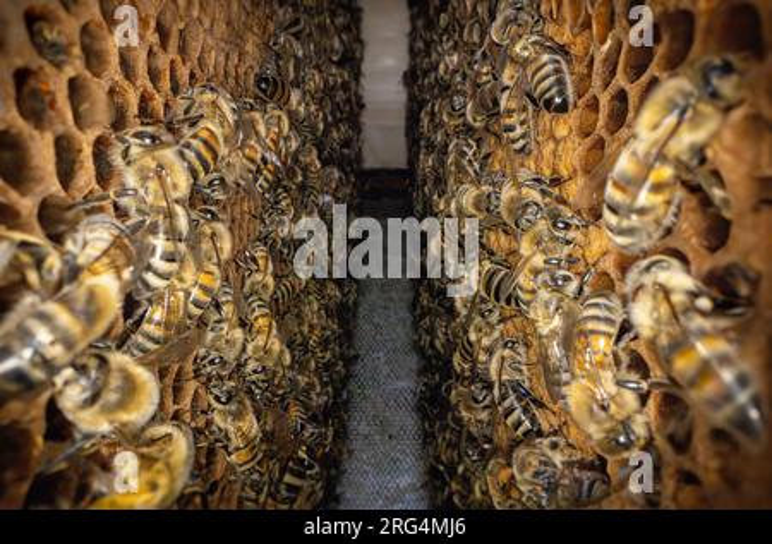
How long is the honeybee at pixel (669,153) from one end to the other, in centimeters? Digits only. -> 1.4
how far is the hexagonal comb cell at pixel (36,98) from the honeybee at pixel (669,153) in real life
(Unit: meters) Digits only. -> 0.045
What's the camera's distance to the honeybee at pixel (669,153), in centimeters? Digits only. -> 4.8
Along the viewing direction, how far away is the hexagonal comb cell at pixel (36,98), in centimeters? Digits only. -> 5.6
